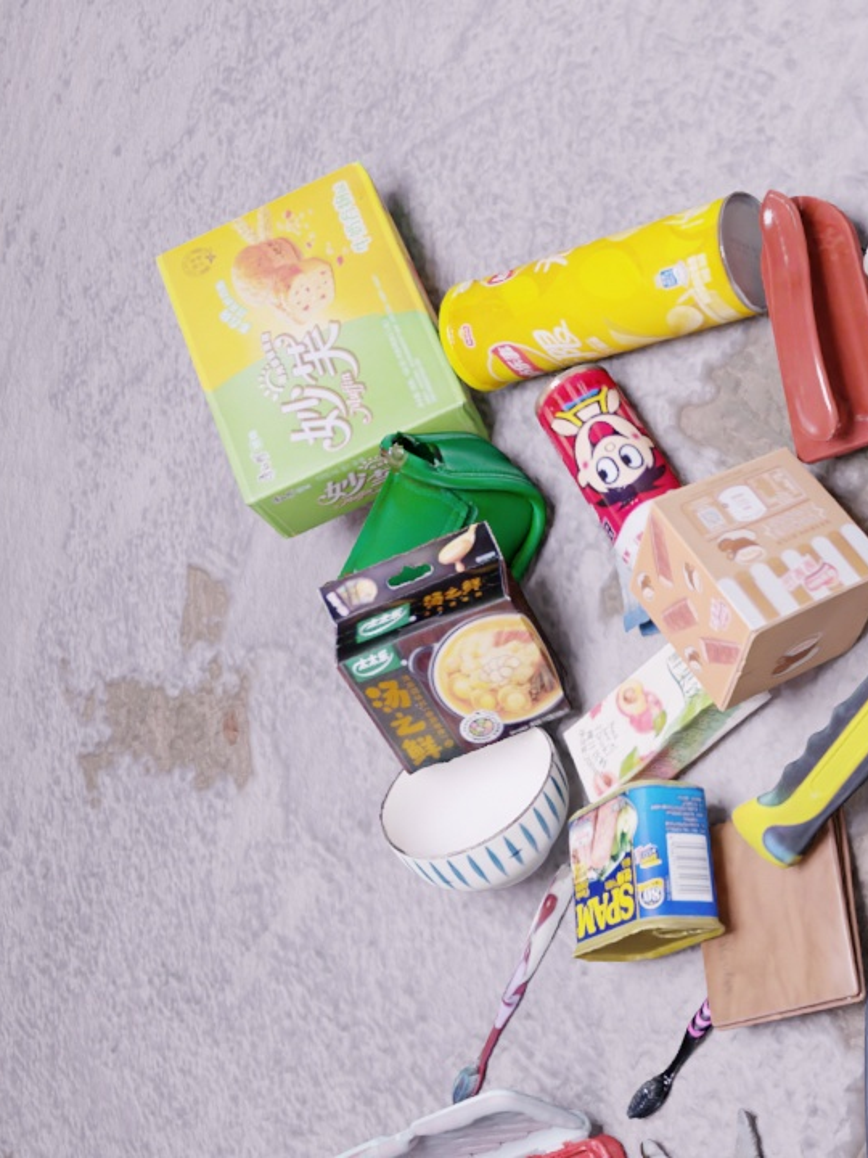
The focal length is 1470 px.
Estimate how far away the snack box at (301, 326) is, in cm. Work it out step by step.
Edge pixels: (246, 212), (372, 498)
Physical size ≈ 20.9 cm
Apparent size = sqrt((372 - 246)^2 + (498 - 212)^2) = 313 px
Depth = focal length * physical size / apparent size = 1470 * 20.9 / 313 = 98.2 cm
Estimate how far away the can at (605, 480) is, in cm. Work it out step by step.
Edge pixels: (545, 390), (635, 552)
Physical size ≈ 11.1 cm
Apparent size = sqrt((635 - 545)^2 + (552 - 390)^2) = 185 px
Depth = focal length * physical size / apparent size = 1470 * 11.1 / 185 = 88.2 cm
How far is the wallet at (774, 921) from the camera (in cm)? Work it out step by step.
Edge pixels: (730, 820), (730, 1029)
Physical size ≈ 11.5 cm
Apparent size = 1029 - 820 = 209 px
Depth = focal length * physical size / apparent size = 1470 * 11.5 / 209 = 80.9 cm
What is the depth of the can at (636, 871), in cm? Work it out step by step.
Edge pixels: (643, 781), (643, 960)
Physical size ≈ 10.2 cm
Apparent size = 960 - 781 = 179 px
Depth = focal length * physical size / apparent size = 1470 * 10.2 / 179 = 83.8 cm
